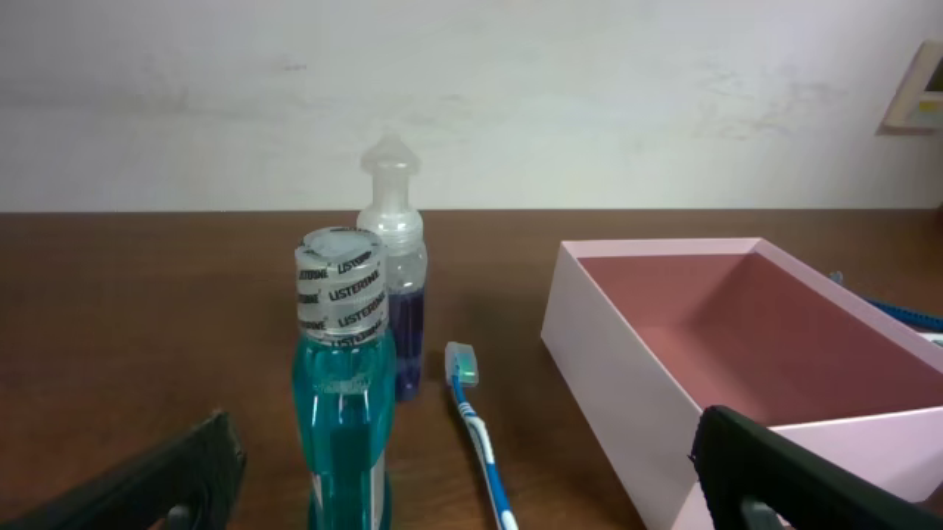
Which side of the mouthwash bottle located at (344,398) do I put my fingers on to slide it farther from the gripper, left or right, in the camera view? right
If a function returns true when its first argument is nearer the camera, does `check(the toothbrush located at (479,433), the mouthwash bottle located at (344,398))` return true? no
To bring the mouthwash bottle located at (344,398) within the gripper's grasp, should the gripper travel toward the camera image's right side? no
